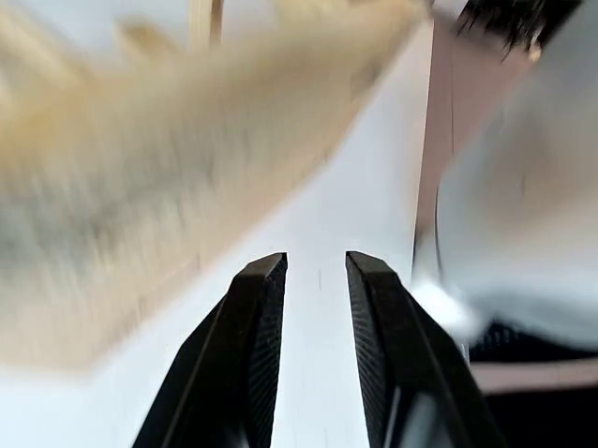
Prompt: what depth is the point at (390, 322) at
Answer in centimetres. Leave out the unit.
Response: 6.0

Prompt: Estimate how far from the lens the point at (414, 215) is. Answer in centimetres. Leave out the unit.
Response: 26.9

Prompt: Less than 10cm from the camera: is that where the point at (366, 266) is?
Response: Yep.

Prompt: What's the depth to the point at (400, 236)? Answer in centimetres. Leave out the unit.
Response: 24.8

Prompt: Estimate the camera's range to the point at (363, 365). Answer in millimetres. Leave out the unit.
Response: 70

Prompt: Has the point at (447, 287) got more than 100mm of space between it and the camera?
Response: Yep.

